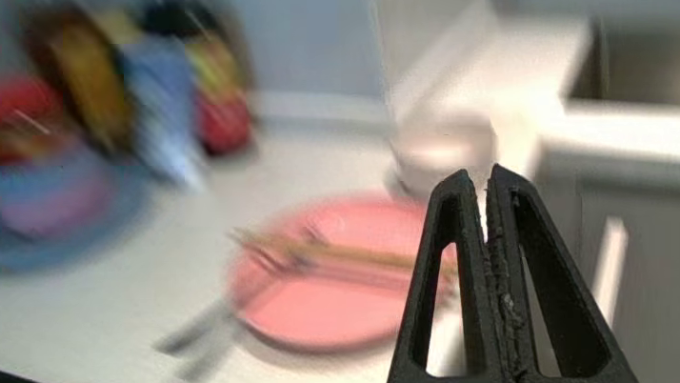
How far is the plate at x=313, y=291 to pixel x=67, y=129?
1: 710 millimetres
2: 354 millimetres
2
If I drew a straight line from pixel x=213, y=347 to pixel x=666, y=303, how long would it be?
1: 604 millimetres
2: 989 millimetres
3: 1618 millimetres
1
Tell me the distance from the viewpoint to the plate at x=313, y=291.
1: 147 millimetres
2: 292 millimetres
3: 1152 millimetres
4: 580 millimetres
4
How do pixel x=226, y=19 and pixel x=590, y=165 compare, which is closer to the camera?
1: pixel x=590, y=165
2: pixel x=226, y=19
1
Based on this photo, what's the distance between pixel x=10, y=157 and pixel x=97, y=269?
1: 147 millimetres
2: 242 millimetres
1
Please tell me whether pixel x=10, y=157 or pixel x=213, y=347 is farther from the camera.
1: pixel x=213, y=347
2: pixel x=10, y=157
2
